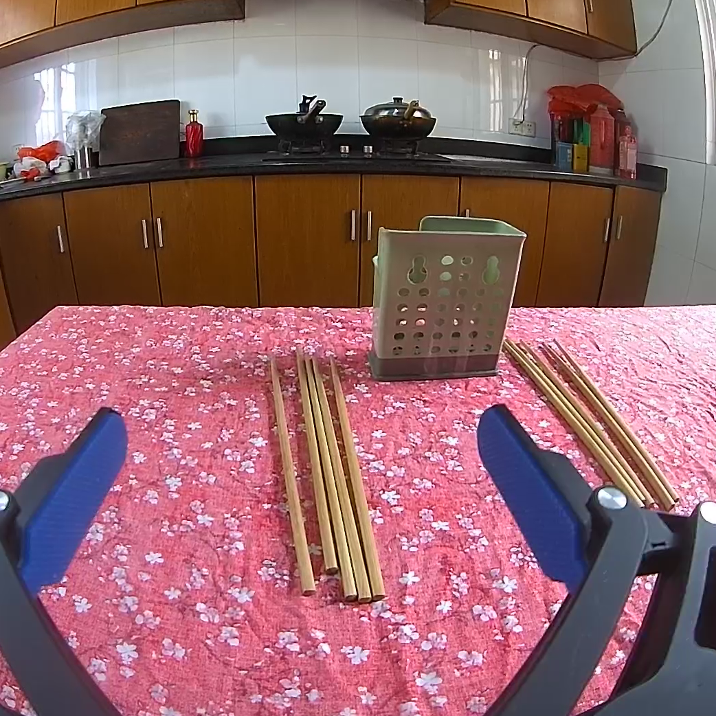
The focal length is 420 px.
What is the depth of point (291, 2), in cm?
162.9
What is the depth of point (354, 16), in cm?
166.1
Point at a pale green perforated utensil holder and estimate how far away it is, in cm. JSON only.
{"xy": [446, 308], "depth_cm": 34.9}
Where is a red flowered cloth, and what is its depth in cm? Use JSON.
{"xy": [183, 396], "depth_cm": 34.8}
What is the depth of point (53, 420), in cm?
29.9
